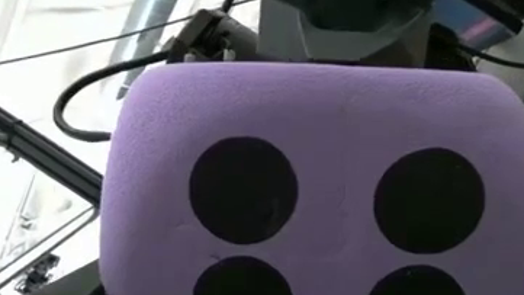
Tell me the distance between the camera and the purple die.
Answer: about 3.0 in
